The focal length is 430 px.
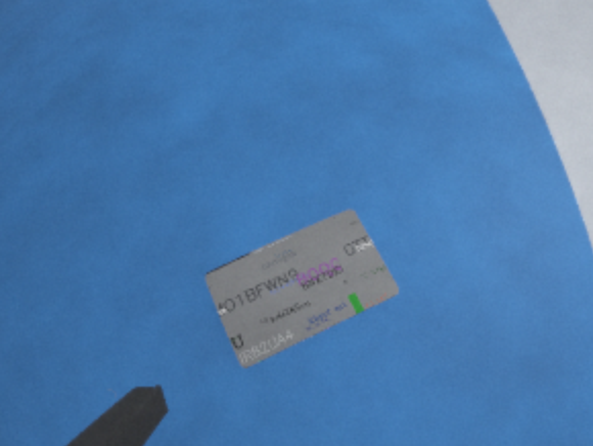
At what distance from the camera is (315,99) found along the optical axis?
276mm

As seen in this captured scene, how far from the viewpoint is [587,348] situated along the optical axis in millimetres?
182

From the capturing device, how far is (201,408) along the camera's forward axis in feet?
0.620

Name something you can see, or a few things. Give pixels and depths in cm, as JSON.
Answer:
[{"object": "card", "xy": [299, 287], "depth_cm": 21.3}]

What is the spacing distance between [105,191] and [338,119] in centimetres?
15.0

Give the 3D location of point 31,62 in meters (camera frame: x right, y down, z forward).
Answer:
(-0.255, -0.160, 0.346)

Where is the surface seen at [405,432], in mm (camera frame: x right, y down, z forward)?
(47, 94, 174)

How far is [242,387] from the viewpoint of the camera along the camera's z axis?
0.630 feet

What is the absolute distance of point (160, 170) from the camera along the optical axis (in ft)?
0.849

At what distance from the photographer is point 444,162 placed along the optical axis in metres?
0.244

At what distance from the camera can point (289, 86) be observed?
28.3cm

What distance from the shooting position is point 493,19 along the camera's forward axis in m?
0.319
